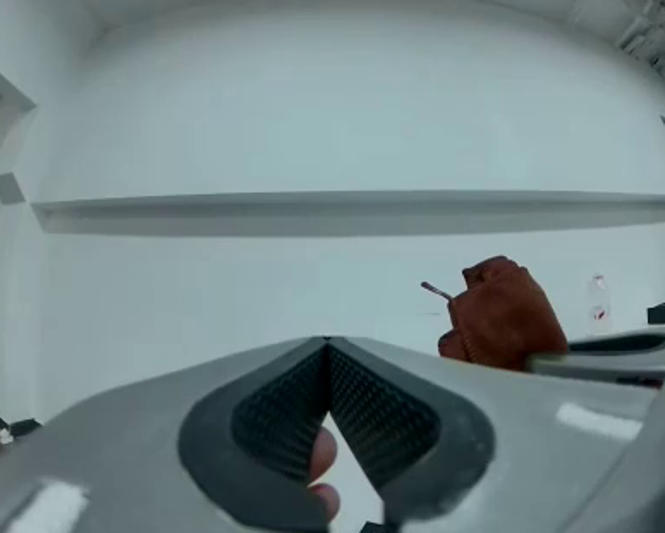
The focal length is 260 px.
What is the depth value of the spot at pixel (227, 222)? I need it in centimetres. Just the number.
106.2
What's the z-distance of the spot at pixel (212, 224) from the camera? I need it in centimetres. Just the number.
106.2
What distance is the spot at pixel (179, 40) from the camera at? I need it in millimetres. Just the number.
1021
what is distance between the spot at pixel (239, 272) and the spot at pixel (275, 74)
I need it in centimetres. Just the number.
93.5
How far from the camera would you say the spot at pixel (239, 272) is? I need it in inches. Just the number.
40.9
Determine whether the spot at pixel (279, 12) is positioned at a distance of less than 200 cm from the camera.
yes
